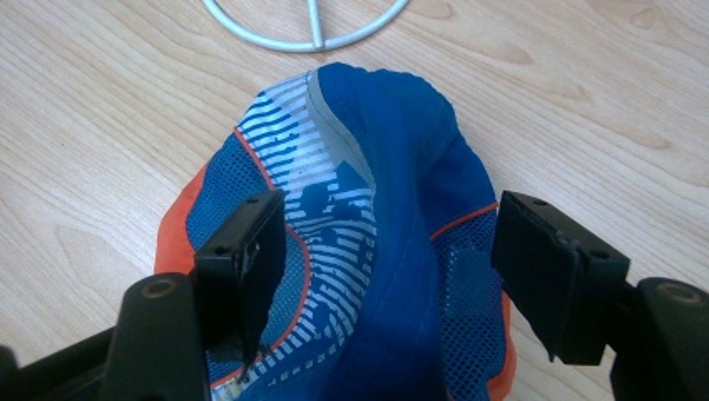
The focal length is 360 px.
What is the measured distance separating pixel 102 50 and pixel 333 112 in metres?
0.175

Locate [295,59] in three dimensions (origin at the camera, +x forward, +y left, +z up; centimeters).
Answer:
(20.3, 3.3, 7.9)

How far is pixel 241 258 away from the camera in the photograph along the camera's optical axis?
71 millimetres

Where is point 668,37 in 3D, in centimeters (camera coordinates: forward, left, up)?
(20.0, -17.4, 9.0)

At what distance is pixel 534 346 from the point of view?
0.572 feet

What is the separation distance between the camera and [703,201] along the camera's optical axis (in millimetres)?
185

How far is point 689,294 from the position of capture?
61 millimetres

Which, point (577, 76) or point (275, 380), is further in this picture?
point (577, 76)

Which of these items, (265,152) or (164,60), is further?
(164,60)

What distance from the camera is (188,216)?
0.157 meters

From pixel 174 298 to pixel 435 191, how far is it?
9.9 centimetres

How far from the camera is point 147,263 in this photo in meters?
0.186

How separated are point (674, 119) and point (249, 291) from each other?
0.234 metres

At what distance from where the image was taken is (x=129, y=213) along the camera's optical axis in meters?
0.191

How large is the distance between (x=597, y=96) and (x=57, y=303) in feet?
0.996

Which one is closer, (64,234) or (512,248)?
(512,248)

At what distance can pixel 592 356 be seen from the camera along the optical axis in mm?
72
